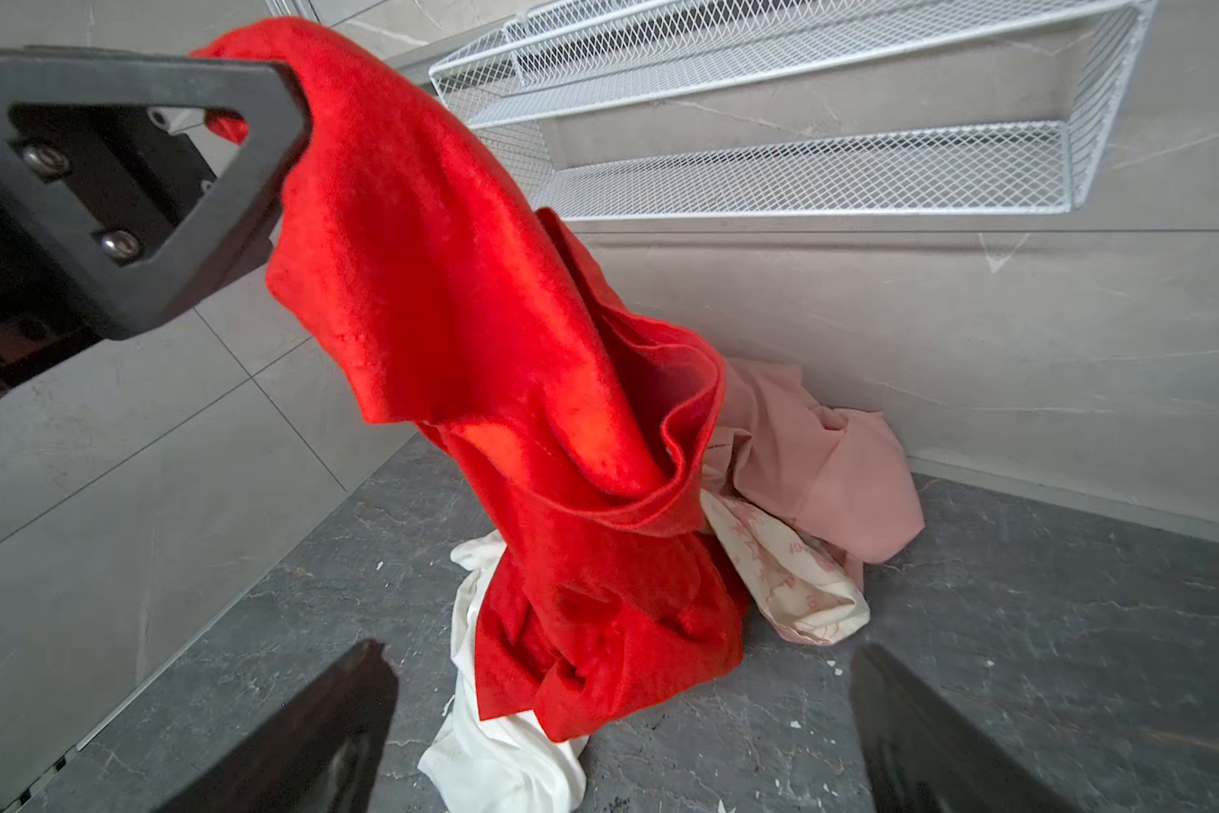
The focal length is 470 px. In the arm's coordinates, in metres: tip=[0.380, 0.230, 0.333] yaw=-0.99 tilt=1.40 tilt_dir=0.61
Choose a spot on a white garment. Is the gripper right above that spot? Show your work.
White garment: at (493, 765)
Spot straight below the gripper: below the image
Error right in the image ~ -0.160 m
Error up in the image ~ 0.083 m
Image right, in the arm's axes = (cos(yaw), sin(yaw)) = (cos(-0.99), sin(-0.99)) = (0.549, -0.836)
Image up, in the arm's axes = (-sin(yaw), cos(yaw)) = (0.836, 0.549)
Move = error right * image right + error up * image up = -0.160 * (0.549, -0.836) + 0.083 * (0.836, 0.549) = (-0.018, 0.179) m
Target = tip + move = (0.380, 0.230) + (-0.018, 0.179) = (0.362, 0.409) m
Distance to move = sqrt((-0.018)**2 + 0.179**2) = 0.180 m
Lined up (within 0.02 m)? 0.180 >= 0.02, so no
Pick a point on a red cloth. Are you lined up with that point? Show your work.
Red cloth: at (451, 294)
Spot straight below the gripper: below the image
Error right in the image ~ -0.037 m
Error up in the image ~ 0.078 m
Image right, in the arm's axes = (cos(yaw), sin(yaw)) = (cos(-0.99), sin(-0.99)) = (0.549, -0.836)
Image up, in the arm's axes = (-sin(yaw), cos(yaw)) = (0.836, 0.549)
Move = error right * image right + error up * image up = -0.037 * (0.549, -0.836) + 0.078 * (0.836, 0.549) = (0.045, 0.074) m
Target = tip + move = (0.380, 0.230) + (0.045, 0.074) = (0.425, 0.304) m
Distance to move = sqrt(0.045**2 + 0.074**2) = 0.087 m
Lined up (within 0.02 m)? 0.087 >= 0.02, so no
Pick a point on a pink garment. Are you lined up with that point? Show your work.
Pink garment: at (818, 462)
Spot straight below the gripper: below the image
Error right in the image ~ 0.137 m
Error up in the image ~ 0.250 m
Image right, in the arm's axes = (cos(yaw), sin(yaw)) = (cos(-0.99), sin(-0.99)) = (0.549, -0.836)
Image up, in the arm's axes = (-sin(yaw), cos(yaw)) = (0.836, 0.549)
Move = error right * image right + error up * image up = 0.137 * (0.549, -0.836) + 0.250 * (0.836, 0.549) = (0.284, 0.023) m
Target = tip + move = (0.380, 0.230) + (0.284, 0.023) = (0.664, 0.253) m
Distance to move = sqrt(0.284**2 + 0.023**2) = 0.285 m
Lined up (within 0.02 m)? 0.285 >= 0.02, so no
